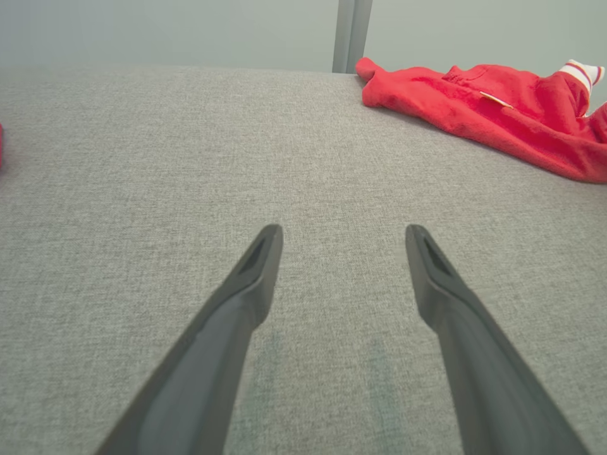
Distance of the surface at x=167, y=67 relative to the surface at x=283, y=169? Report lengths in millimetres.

244

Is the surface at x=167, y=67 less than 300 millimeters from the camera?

Nope

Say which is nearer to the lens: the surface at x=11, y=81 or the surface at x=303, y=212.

surface at x=303, y=212

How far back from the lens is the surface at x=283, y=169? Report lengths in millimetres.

219

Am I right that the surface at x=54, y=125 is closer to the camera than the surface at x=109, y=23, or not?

Yep

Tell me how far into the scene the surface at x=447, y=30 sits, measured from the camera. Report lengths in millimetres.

635

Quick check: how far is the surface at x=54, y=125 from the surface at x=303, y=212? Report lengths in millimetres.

211

